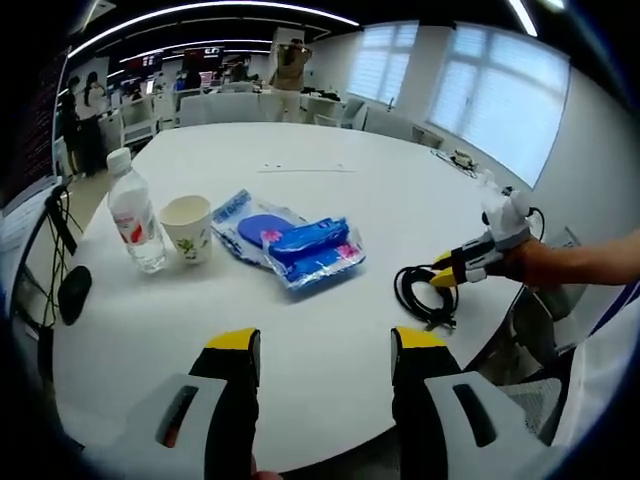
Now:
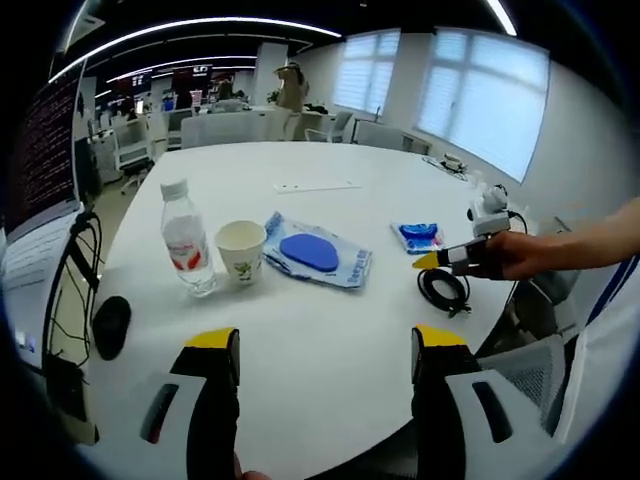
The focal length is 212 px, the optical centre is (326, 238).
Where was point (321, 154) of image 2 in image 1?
[319, 138]
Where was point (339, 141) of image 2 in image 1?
[349, 129]
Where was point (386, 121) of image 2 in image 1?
[399, 112]
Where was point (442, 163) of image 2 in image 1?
[452, 158]
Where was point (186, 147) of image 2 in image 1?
[183, 126]
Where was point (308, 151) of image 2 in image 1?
[306, 134]
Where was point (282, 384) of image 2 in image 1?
hidden
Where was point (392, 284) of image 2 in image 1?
[360, 281]
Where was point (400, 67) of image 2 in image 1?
[416, 59]
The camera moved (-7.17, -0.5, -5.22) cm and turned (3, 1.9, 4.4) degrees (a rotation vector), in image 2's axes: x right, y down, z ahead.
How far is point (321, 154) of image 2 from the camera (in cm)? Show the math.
Match in image 1: (319, 138)
Lens distortion: too large to triangulate
Depth ~ 93.9 cm
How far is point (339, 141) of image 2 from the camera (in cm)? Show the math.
Match in image 1: (349, 129)
Lens distortion: too large to triangulate
Depth ~ 271.6 cm
